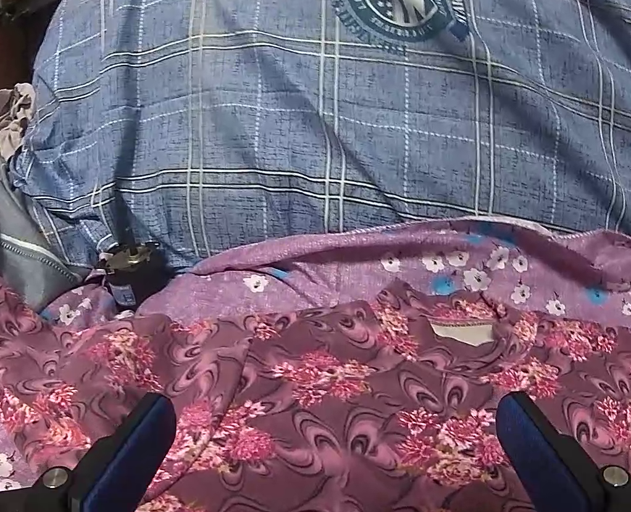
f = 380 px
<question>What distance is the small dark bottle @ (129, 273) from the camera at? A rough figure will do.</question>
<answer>about 35 cm</answer>
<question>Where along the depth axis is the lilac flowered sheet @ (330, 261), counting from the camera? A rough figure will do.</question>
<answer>about 35 cm</answer>
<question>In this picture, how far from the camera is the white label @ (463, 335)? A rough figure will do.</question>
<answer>about 28 cm</answer>
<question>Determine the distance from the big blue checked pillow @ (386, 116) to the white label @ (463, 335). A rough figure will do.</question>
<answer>about 21 cm</answer>
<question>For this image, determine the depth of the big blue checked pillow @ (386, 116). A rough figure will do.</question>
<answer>about 34 cm</answer>
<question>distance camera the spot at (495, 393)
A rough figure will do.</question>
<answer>about 22 cm</answer>
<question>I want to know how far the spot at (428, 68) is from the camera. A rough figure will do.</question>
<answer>about 33 cm</answer>
